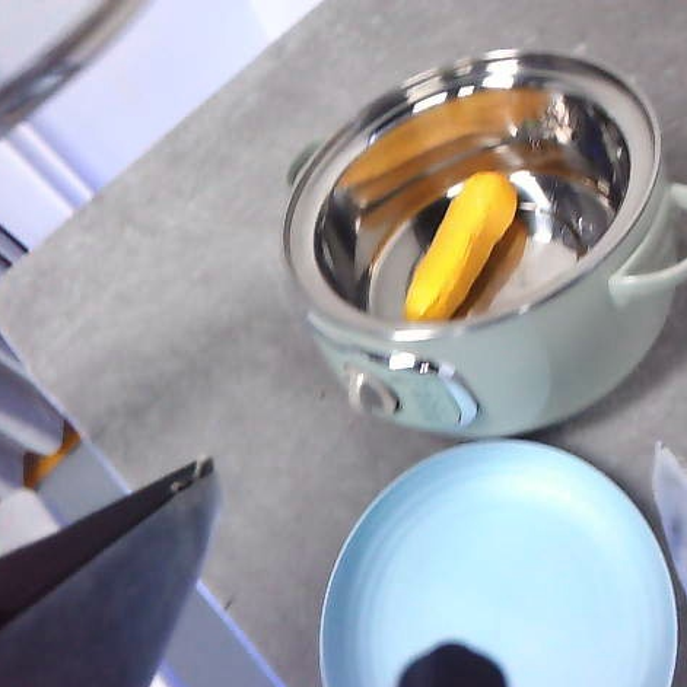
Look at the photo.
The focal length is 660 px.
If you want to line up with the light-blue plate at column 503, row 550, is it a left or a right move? Right.
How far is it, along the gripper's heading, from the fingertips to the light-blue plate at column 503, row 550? 214 millimeters.
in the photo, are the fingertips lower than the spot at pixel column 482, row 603 No.
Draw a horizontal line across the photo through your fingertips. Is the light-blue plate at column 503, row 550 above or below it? Below.
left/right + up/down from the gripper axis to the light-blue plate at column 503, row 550 38 millimeters to the right, then 188 millimeters down.
